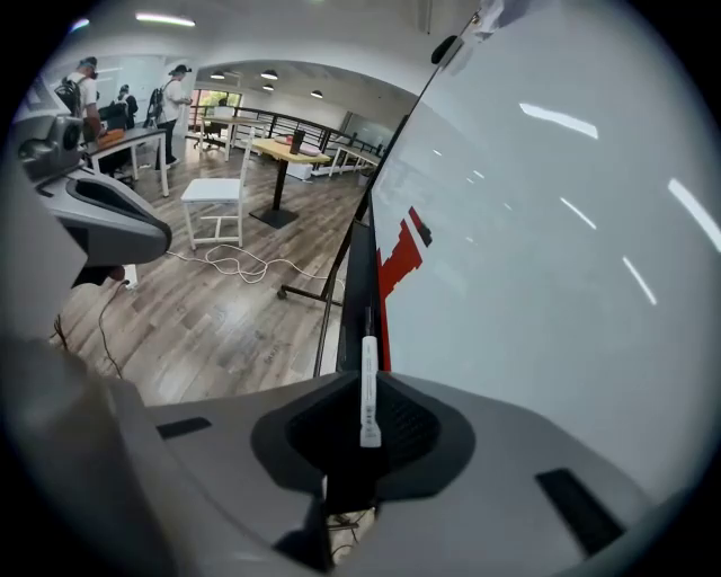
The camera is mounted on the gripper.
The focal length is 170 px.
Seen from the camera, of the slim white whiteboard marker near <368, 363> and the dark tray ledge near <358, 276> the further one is the dark tray ledge.
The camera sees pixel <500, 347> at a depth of 71 millimeters.
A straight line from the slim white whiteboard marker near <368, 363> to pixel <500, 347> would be 82 millimeters long.
